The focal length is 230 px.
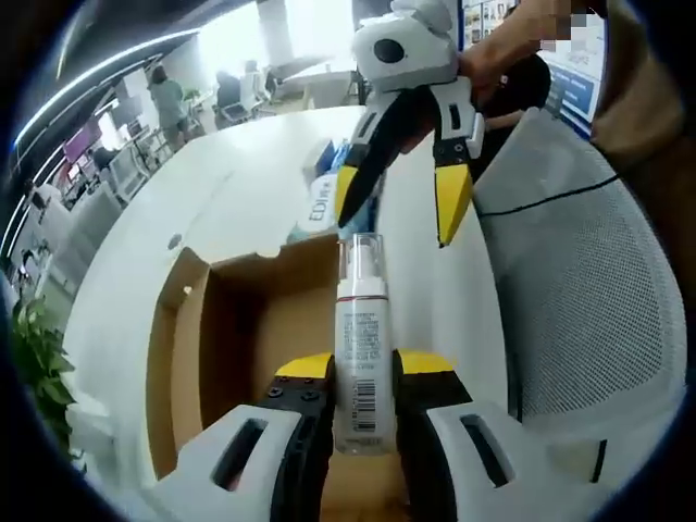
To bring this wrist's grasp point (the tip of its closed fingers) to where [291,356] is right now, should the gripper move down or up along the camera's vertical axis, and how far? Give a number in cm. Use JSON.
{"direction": "down", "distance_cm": 6.9}

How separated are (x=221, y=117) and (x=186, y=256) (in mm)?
3605

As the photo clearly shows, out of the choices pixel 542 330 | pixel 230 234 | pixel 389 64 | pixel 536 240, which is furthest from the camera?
pixel 230 234

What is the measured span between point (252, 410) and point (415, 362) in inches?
2.75

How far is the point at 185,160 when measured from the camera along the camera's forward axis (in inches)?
27.56

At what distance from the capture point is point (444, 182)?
12.7 centimetres

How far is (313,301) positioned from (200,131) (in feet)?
13.005

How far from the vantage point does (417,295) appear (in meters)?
0.278

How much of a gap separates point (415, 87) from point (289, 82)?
2.570m

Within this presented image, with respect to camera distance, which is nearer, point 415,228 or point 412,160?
point 415,228

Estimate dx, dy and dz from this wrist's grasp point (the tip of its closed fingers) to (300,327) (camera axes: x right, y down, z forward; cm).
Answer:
(-6.6, 4.0, 13.6)

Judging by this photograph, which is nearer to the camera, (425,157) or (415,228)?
(415,228)

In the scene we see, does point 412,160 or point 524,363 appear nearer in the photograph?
point 524,363

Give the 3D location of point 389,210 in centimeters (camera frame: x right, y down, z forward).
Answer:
(5.3, -7.0, 37.6)

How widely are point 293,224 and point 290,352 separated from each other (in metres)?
0.215

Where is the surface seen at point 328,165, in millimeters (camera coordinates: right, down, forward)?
(-54, -162, 410)

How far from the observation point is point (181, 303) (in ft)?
0.836

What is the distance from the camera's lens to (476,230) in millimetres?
336

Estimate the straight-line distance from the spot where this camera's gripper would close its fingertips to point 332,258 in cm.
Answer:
13.8

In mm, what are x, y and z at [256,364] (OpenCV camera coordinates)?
(-121, 134, 231)

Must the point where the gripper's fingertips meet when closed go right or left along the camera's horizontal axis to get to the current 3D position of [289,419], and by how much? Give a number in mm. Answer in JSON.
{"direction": "left", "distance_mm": 18}

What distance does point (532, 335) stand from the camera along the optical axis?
21.7 centimetres

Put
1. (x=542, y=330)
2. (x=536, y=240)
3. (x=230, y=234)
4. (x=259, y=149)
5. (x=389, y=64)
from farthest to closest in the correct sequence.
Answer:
(x=259, y=149)
(x=230, y=234)
(x=536, y=240)
(x=542, y=330)
(x=389, y=64)

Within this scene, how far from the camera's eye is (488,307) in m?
0.256

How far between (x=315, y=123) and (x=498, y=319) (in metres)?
0.750

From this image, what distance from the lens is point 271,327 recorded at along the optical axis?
0.261 metres

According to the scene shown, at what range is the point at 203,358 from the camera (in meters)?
0.163
